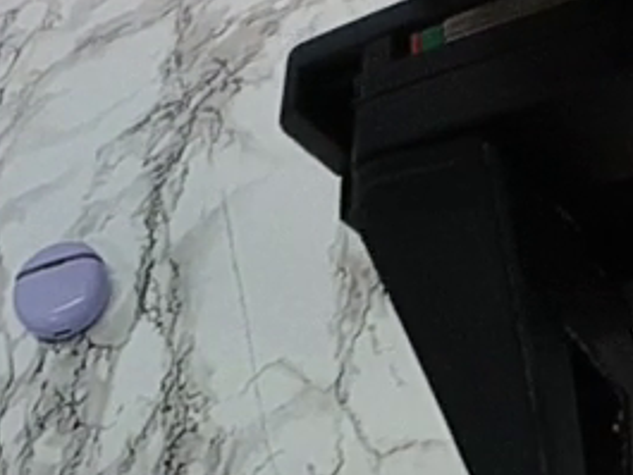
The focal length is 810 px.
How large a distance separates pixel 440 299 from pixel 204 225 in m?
0.32

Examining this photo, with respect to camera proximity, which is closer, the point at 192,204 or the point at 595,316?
the point at 595,316

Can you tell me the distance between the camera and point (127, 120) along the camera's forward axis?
18.28 inches

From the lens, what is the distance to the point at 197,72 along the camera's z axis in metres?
0.48

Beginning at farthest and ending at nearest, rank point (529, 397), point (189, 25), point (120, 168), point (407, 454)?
point (189, 25) > point (120, 168) > point (407, 454) > point (529, 397)

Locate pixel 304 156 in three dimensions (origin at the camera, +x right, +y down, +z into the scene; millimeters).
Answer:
(-6, -43, 423)

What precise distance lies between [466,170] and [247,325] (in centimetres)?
28.4

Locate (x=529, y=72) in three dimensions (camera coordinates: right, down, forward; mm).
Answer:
(24, -20, 91)

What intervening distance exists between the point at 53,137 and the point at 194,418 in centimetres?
21.7

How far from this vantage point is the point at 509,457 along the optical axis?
83 mm

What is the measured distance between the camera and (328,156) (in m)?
0.12

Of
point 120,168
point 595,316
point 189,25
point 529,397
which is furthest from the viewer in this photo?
point 189,25

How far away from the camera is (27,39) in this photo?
0.54m

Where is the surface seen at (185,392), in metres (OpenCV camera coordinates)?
(-0.059, 0.068, 0.351)

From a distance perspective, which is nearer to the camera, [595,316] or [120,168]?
[595,316]

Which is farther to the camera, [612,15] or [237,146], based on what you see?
[237,146]

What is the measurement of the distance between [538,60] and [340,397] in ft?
0.86

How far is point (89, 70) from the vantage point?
0.50m

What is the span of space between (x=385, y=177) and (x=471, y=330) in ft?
0.07

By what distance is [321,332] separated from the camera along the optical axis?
0.36m

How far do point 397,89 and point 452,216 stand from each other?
0.066 feet

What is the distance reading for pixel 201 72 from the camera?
47.8 cm

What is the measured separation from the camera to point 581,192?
105 mm
